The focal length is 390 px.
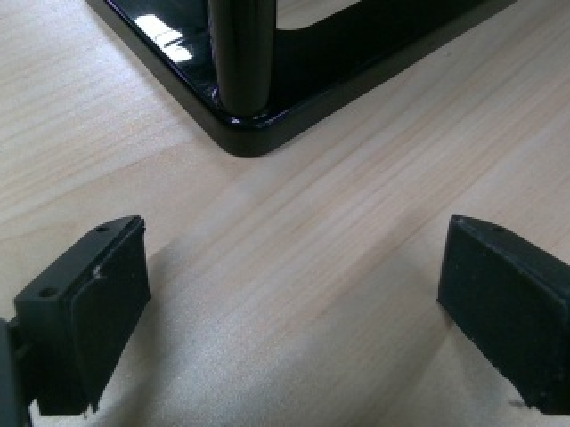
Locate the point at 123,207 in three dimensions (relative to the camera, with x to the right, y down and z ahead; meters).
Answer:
(-0.048, -0.002, 0.112)

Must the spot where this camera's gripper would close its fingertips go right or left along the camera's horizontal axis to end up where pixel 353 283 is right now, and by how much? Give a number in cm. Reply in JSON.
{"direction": "right", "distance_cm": 1.7}

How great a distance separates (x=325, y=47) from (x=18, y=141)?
0.107 m

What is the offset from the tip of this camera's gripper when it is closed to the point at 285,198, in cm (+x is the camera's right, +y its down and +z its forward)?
(-0.1, -1.2, 0.3)

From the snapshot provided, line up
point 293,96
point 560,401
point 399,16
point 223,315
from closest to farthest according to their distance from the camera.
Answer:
point 560,401, point 223,315, point 293,96, point 399,16

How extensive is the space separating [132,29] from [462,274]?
13.1 cm

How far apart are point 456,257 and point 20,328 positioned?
8.4 centimetres

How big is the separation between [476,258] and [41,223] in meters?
0.113

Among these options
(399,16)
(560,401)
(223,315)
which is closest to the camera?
(560,401)

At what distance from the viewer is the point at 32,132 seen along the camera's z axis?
123 mm

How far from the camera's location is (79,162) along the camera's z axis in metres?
0.118

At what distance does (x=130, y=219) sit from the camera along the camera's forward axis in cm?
8.5

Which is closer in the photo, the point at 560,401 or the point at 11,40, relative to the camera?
the point at 560,401

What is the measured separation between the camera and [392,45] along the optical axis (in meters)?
0.135

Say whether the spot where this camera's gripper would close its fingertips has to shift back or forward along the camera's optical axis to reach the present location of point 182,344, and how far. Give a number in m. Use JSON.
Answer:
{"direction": "back", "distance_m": 0.019}

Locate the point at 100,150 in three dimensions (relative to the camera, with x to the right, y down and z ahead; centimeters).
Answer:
(-6.0, -2.1, 12.1)

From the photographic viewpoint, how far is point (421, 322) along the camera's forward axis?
10.2 cm

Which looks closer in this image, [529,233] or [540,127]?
[529,233]

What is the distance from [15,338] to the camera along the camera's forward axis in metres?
0.059

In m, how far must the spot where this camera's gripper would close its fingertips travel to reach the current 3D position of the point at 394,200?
0.034

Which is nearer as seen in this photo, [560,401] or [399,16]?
[560,401]

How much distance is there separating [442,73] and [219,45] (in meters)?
0.091

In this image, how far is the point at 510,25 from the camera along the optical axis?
16.4 centimetres

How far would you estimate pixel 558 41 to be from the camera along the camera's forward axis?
161mm

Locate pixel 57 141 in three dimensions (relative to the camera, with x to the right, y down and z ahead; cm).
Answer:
(-7.5, -2.4, 12.2)

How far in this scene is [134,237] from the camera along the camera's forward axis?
3.20 inches

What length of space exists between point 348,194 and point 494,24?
0.353ft
